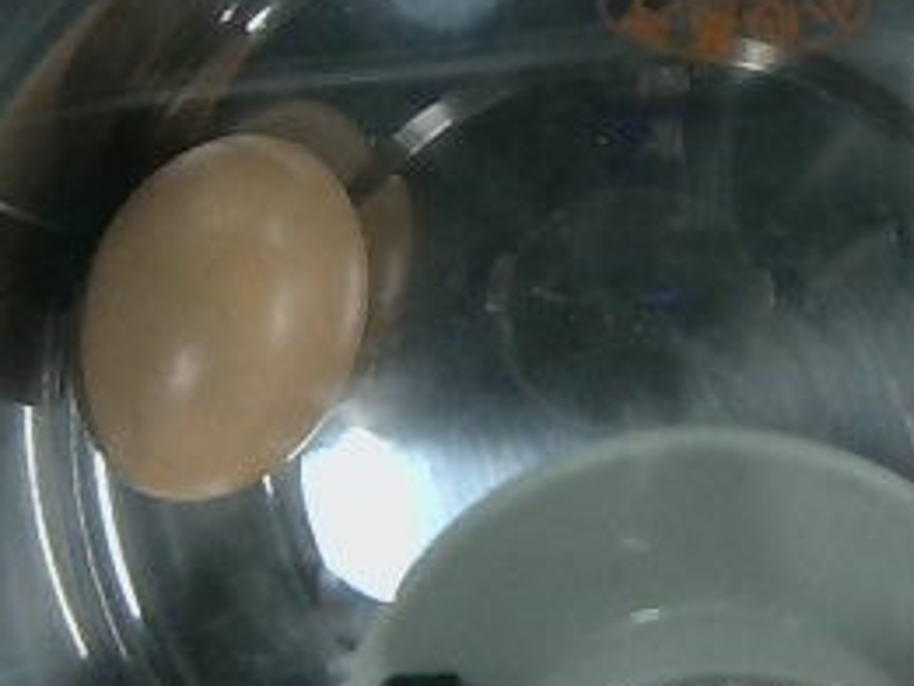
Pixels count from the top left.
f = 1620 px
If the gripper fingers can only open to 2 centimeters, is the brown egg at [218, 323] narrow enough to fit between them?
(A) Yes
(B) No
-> (B)
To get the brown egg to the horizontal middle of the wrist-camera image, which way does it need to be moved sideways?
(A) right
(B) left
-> (A)
